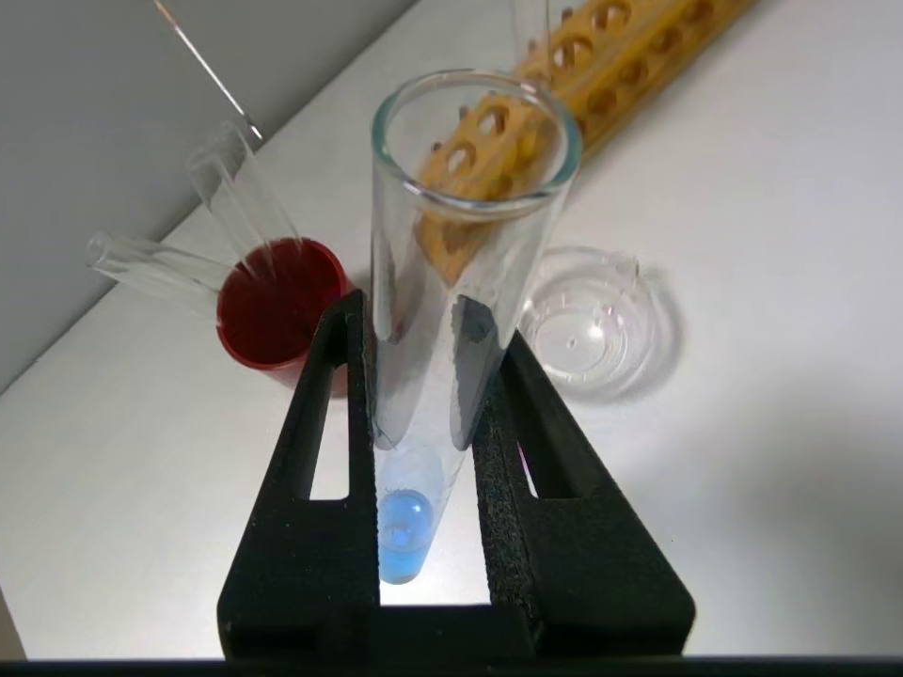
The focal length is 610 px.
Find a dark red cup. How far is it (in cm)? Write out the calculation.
Pixel: (277, 294)
Edge pixels: (242, 364), (314, 240)
Apparent size = sqrt((314 - 242)^2 + (364 - 240)^2) = 143 px
True size: about 8.2 cm
Depth = focal length * true size / apparent size = 610 * 8.2 / 143 = 35.0 cm
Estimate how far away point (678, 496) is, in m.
0.326
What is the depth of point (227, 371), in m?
0.454
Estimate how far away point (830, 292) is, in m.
0.334
